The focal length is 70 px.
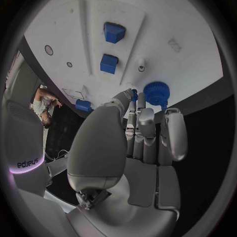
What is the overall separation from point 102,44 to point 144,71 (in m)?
0.074

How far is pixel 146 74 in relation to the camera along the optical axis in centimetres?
10.4

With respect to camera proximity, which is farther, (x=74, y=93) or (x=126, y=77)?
(x=74, y=93)

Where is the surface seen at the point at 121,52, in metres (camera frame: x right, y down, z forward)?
(0.003, -0.068, 0.072)

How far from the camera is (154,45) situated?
60 mm

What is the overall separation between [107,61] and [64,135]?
2078 millimetres

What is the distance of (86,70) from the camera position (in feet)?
0.357

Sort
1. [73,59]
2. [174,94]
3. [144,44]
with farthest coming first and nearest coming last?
[174,94] > [73,59] > [144,44]

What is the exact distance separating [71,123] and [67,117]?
0.175 m

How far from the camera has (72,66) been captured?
0.101 metres

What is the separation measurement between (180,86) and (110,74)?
135mm

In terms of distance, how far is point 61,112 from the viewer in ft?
4.531

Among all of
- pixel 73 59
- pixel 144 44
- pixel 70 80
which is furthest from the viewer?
pixel 70 80

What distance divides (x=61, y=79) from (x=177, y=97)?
30.6 cm

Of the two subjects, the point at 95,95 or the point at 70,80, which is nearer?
the point at 70,80

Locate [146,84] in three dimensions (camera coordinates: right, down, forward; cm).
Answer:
(5.5, -5.4, 12.5)

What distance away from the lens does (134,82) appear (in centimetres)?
12.8

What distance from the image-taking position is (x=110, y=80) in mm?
126

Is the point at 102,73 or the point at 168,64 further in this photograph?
the point at 102,73

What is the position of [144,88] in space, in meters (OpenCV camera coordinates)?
(0.054, -0.050, 0.132)

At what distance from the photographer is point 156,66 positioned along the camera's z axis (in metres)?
0.084

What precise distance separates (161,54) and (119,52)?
5.5cm

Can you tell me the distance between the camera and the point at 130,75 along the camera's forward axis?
0.114m
